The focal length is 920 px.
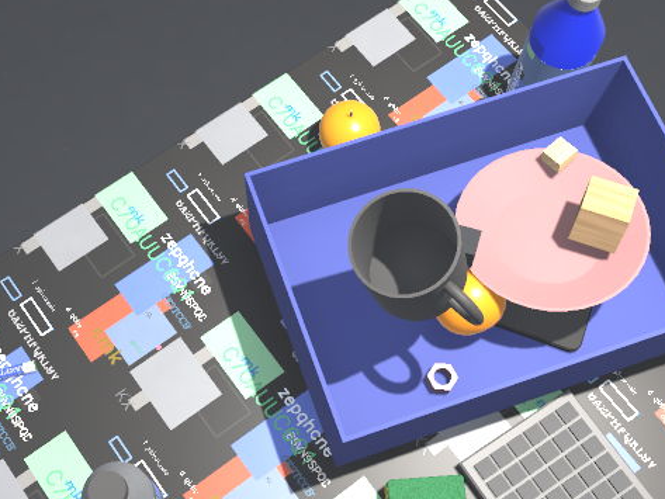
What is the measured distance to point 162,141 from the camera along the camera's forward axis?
179.8 centimetres

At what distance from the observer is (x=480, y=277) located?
2.770ft

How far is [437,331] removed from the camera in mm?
905

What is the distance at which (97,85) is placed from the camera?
1.842m

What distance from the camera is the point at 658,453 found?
871 millimetres

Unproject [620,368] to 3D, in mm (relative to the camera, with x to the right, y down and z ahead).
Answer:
(279, 116, 901)

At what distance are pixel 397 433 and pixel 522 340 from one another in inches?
7.27

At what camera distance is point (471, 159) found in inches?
38.52

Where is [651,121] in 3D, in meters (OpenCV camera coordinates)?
(0.296, -0.118, 0.880)

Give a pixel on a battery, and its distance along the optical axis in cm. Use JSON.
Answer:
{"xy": [13, 371], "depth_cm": 86.3}

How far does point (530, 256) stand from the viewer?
0.875m

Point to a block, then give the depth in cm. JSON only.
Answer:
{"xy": [603, 214], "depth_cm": 82.2}

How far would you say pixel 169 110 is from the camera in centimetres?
182.5
